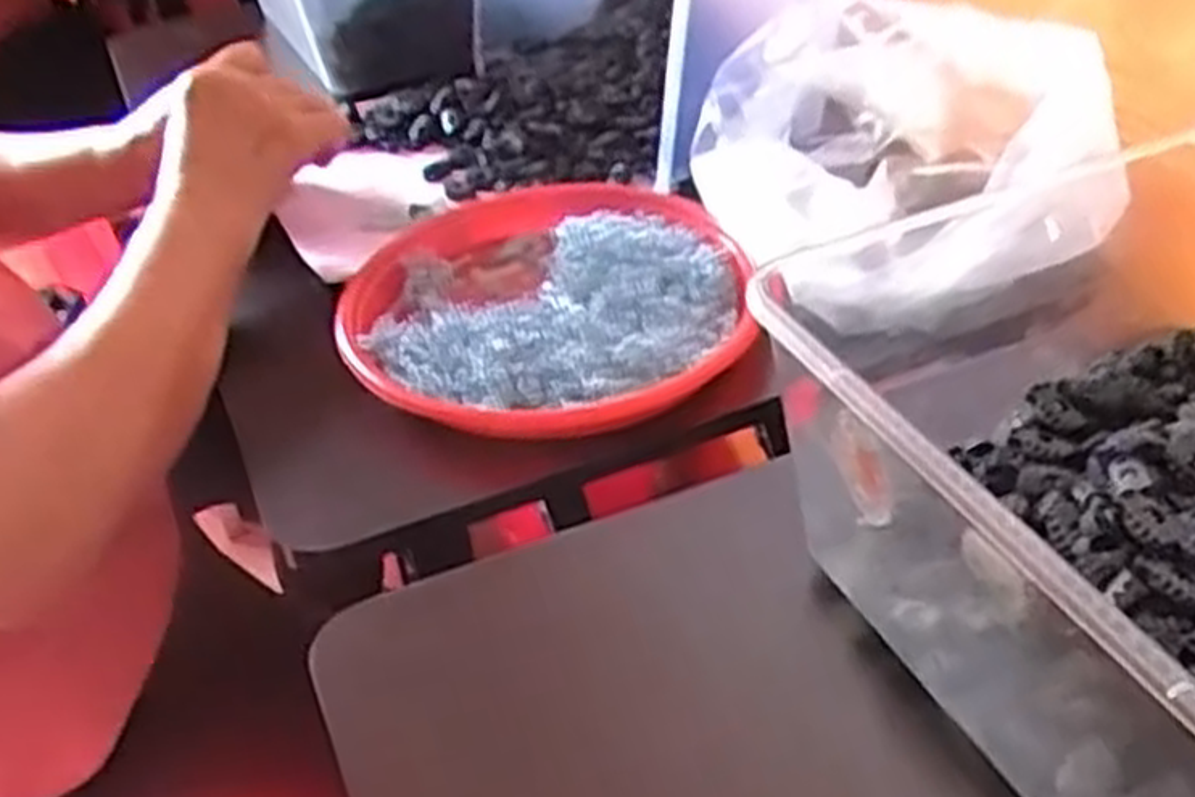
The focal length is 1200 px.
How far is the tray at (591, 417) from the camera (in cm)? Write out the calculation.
Endpoints: (334, 332), (745, 294)
Physical size ≈ 23.9 cm
Apparent size = √((745 − 334)² + (332 − 294)²) = 413 px
Distance from the camera = focal length × physical size ÷ apparent size = 1200 × 23.9 ÷ 413 = 69.4 cm
